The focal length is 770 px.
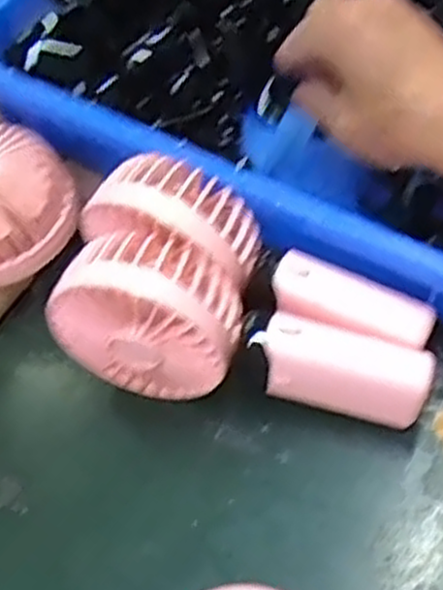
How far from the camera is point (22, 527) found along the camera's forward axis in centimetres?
38.6

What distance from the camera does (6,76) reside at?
46.1 cm

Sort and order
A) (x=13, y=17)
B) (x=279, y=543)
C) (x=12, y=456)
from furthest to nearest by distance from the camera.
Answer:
(x=13, y=17)
(x=12, y=456)
(x=279, y=543)

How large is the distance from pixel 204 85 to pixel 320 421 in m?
0.212

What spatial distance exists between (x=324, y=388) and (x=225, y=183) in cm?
11.4

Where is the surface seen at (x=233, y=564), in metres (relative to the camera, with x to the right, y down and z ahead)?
(0.005, 0.129, 0.357)

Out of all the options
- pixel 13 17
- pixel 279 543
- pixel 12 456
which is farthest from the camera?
pixel 13 17

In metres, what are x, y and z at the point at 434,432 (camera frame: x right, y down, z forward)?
(0.109, 0.070, 0.379)

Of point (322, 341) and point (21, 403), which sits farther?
point (21, 403)

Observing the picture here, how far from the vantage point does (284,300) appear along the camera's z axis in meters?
0.384

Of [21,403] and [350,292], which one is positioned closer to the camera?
[350,292]

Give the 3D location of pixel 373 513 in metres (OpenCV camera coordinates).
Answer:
(0.074, 0.107, 0.359)

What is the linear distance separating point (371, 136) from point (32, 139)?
185 millimetres

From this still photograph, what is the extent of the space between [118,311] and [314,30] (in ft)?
0.552

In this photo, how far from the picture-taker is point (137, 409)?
415mm

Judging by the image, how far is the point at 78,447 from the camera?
0.409 meters

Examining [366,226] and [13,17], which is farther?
[13,17]

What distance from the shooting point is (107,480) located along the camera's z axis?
0.395 m

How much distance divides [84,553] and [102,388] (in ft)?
0.298

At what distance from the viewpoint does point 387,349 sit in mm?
365

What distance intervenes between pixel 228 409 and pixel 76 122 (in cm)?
17.4

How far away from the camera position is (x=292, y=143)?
0.454 meters

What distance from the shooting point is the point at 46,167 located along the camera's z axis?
440 millimetres
